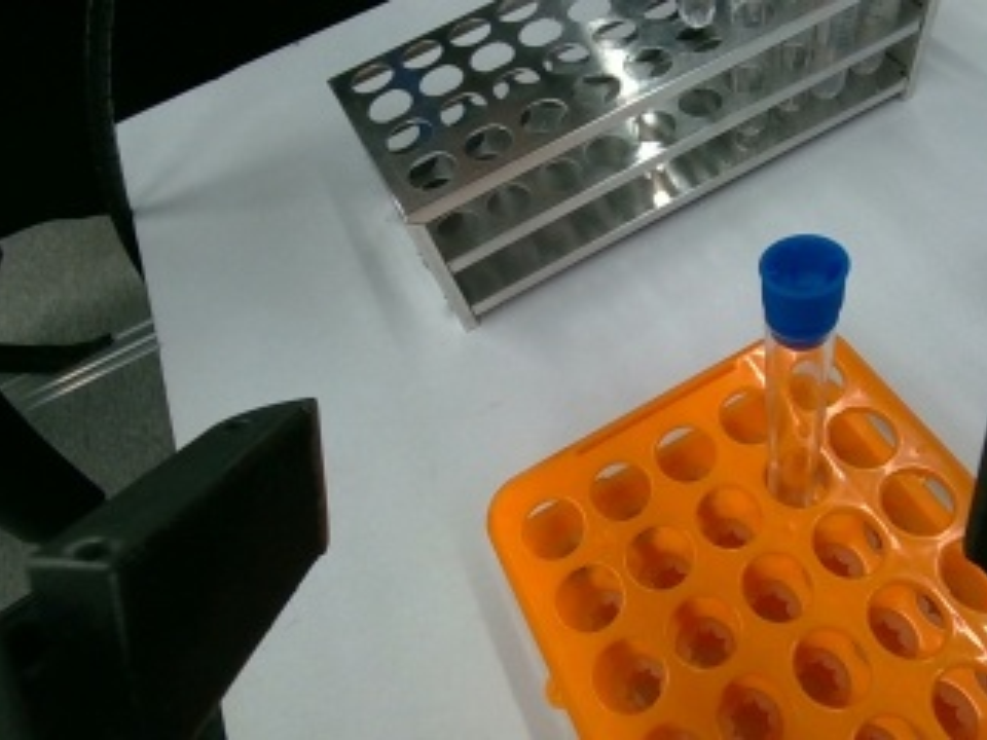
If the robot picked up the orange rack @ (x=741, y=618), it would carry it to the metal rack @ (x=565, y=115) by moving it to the left in the frame.
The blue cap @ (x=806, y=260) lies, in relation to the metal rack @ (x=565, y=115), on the right side of it in the image.
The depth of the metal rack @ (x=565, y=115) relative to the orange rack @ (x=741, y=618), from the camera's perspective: farther.
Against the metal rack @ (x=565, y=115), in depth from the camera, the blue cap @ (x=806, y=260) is closer.
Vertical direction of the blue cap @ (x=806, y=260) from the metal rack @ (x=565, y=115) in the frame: down
